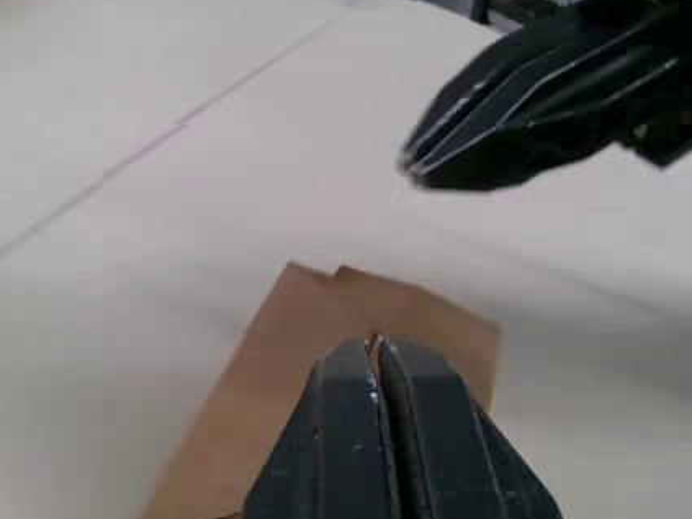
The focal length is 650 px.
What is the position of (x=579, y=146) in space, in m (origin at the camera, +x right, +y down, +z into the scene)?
(0.051, -0.024, 0.146)

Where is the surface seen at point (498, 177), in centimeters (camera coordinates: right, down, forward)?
(3.2, -1.7, 14.0)

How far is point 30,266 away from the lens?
11.34 inches

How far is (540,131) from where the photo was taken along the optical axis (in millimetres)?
137

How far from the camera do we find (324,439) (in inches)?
2.62

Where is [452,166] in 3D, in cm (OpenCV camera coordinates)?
(2.1, -1.9, 13.3)

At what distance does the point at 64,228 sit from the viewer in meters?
0.312

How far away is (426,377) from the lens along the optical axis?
0.075m

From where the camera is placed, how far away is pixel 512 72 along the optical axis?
0.146 m

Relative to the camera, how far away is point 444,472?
0.062 meters

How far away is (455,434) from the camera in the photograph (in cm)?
6.7

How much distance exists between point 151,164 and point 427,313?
25.2 centimetres

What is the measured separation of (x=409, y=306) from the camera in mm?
159
